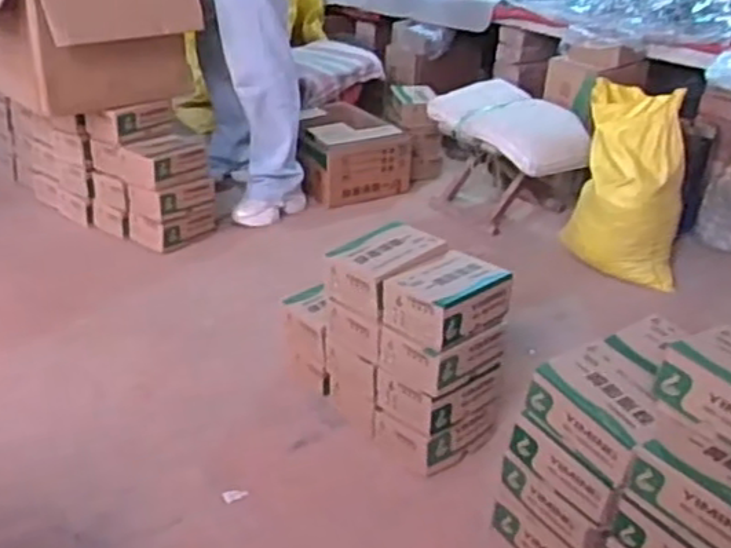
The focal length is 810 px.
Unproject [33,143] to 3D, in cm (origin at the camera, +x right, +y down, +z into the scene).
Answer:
(-94.5, -36.9, 231.3)

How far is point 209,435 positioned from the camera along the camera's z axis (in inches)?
58.71

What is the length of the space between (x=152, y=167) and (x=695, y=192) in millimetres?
1473

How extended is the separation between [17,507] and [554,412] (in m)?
0.871

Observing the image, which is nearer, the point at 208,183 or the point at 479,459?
the point at 479,459

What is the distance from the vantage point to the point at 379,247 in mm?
1435

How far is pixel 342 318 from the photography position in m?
1.435

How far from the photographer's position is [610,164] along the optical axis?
6.632ft

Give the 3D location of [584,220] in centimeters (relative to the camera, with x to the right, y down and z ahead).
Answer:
(57.5, -13.8, 215.3)

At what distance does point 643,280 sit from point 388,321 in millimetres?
1020

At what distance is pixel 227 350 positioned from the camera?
1.687m

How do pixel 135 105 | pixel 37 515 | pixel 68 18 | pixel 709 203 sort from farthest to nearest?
pixel 709 203 > pixel 135 105 > pixel 68 18 > pixel 37 515

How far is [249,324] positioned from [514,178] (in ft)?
3.433

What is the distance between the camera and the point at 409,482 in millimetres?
1450

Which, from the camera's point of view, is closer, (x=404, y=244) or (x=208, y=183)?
(x=404, y=244)

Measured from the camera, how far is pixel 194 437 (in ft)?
4.887

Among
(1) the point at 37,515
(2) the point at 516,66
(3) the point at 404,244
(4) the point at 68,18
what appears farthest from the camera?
(2) the point at 516,66

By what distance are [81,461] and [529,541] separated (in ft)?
2.541

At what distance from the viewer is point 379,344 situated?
1.399 m

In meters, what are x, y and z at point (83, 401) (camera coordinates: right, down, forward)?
(-0.553, 0.250, 1.571)

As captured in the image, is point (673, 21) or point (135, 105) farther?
point (673, 21)

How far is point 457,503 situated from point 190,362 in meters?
0.628

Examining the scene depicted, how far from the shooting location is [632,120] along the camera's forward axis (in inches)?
76.73
